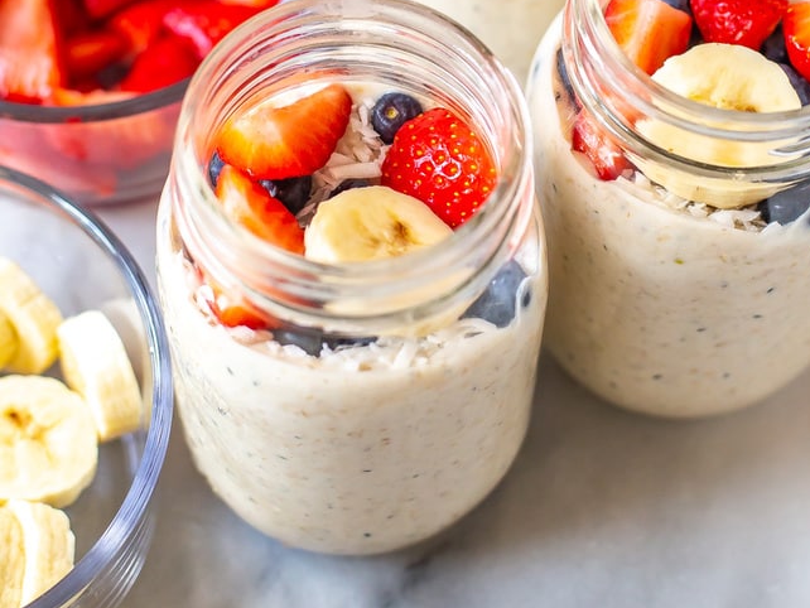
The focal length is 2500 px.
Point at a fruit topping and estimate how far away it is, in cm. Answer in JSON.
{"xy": [440, 164], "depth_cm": 55.1}
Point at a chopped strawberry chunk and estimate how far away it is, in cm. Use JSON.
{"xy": [285, 134], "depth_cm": 55.1}
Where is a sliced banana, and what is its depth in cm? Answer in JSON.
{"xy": [716, 90], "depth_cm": 54.8}
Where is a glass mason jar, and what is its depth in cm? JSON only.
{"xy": [355, 334], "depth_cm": 52.2}
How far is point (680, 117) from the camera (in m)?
0.528
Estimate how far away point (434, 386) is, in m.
0.535
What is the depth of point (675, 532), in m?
0.622
